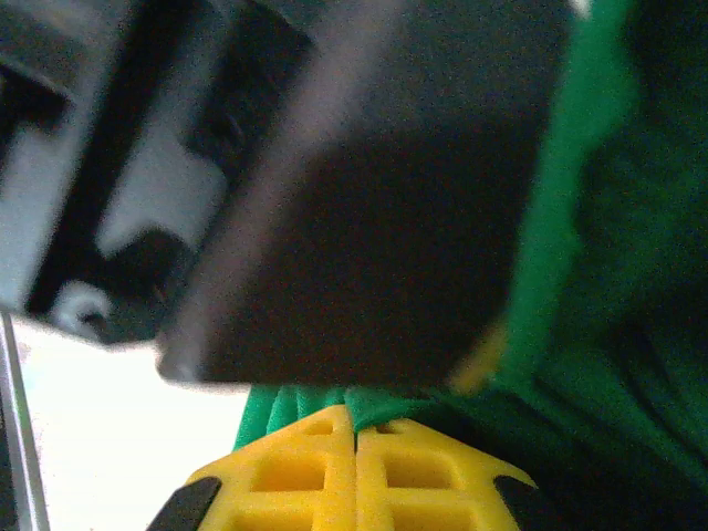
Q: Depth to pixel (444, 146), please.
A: about 44 mm
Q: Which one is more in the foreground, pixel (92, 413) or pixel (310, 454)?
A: pixel (310, 454)
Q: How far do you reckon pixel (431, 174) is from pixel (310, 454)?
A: about 50 mm
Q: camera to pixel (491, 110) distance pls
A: about 43 mm
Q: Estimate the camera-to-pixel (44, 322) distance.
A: about 50 mm
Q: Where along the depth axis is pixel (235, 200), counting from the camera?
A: about 47 mm
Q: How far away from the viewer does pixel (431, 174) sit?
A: about 44 mm
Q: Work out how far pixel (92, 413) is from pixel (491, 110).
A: about 326 mm
